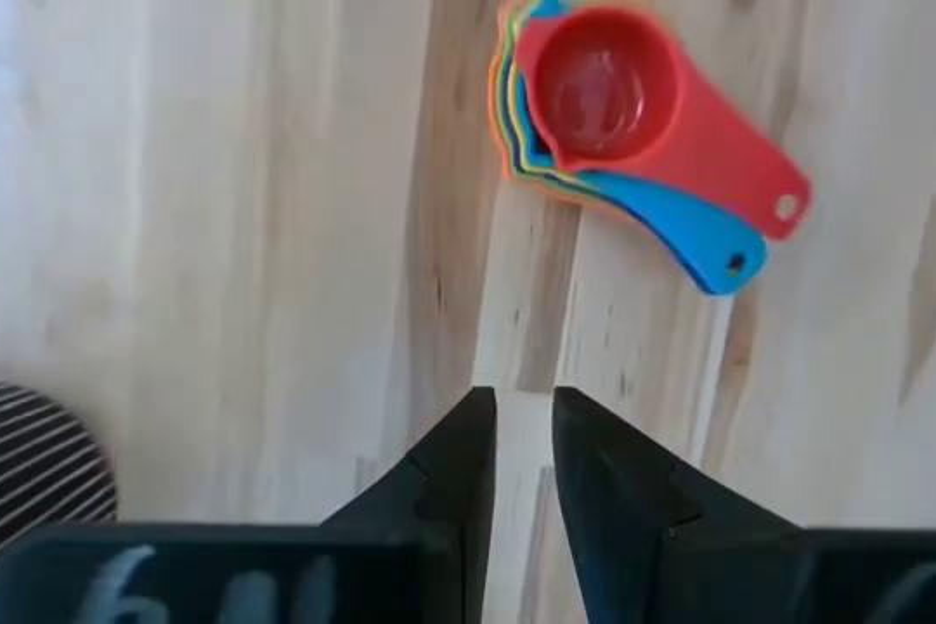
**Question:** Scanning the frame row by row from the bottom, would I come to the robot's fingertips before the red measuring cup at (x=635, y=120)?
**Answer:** Yes.

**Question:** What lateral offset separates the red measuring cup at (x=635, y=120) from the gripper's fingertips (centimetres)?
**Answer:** Approximately 5.4cm to the right.

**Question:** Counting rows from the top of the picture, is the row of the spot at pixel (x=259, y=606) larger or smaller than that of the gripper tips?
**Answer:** The row number is larger for the spot at pixel (x=259, y=606).

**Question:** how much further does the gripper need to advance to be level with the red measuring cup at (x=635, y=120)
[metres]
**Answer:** 0.149m forward.

